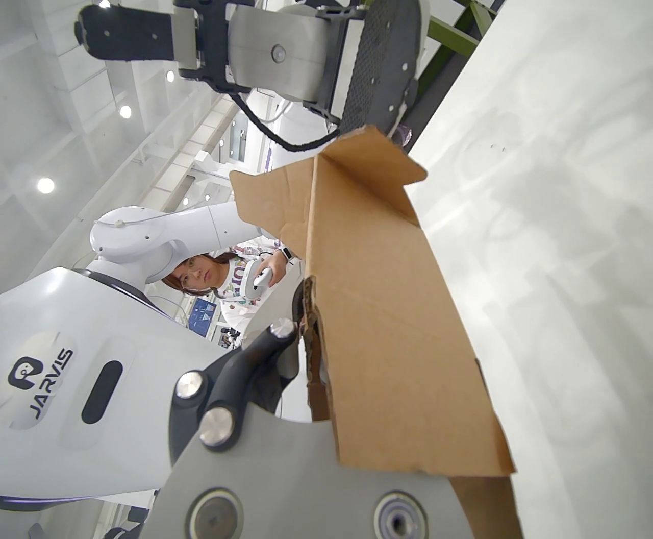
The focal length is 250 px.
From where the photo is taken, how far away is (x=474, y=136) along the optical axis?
12.96 inches

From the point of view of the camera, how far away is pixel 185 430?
0.060m

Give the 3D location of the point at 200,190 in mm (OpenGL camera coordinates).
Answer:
(-2781, 1575, -5728)

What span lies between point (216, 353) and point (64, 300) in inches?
8.54

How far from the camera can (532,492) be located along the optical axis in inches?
6.61

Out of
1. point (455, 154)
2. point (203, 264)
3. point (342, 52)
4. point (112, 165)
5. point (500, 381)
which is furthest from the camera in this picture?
point (112, 165)

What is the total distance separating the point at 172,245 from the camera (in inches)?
17.60

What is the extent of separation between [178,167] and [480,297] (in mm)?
6592

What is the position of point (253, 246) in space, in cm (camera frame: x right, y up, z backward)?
(-25.6, 3.9, -96.1)

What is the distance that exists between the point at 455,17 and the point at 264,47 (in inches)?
35.66

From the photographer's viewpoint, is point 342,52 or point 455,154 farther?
point 455,154

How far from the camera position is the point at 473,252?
293 millimetres

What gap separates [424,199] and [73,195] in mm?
5552

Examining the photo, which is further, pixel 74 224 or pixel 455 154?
pixel 74 224

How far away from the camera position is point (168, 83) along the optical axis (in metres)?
4.981

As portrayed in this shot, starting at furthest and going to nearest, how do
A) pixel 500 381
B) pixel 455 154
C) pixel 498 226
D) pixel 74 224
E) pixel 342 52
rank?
pixel 74 224 → pixel 455 154 → pixel 498 226 → pixel 500 381 → pixel 342 52

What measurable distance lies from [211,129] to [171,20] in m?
7.048

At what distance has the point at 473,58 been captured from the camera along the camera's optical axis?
0.361 metres

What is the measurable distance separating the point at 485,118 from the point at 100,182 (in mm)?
5824

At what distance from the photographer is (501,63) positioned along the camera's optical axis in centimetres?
30.1

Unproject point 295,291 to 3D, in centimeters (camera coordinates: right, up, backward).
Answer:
(-1.0, -1.4, -10.1)

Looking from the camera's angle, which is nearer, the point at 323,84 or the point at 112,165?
the point at 323,84

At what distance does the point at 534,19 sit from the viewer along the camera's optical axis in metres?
0.254
